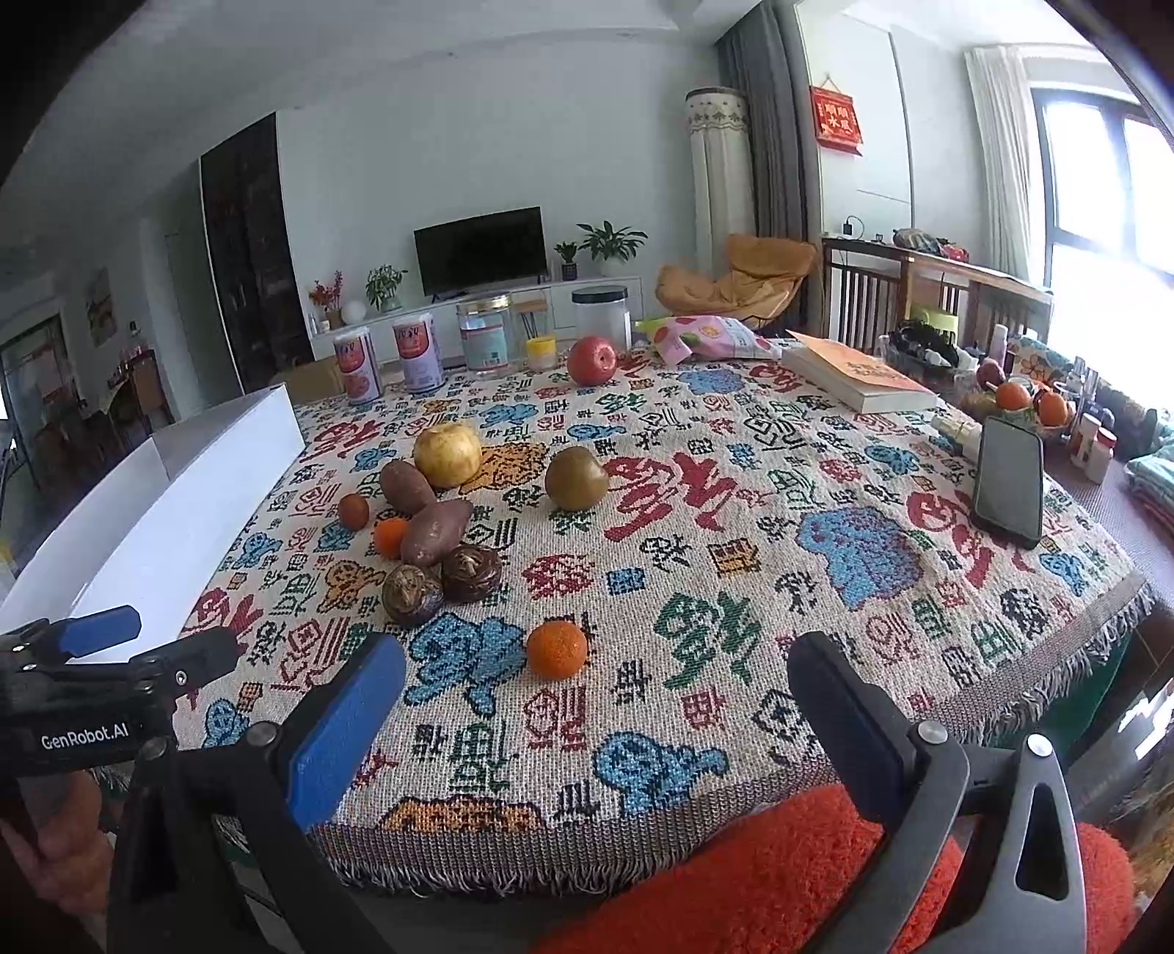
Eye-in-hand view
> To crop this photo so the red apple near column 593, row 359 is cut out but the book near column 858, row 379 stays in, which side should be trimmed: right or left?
Left.
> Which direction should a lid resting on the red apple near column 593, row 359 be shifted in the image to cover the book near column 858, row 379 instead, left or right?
Right.
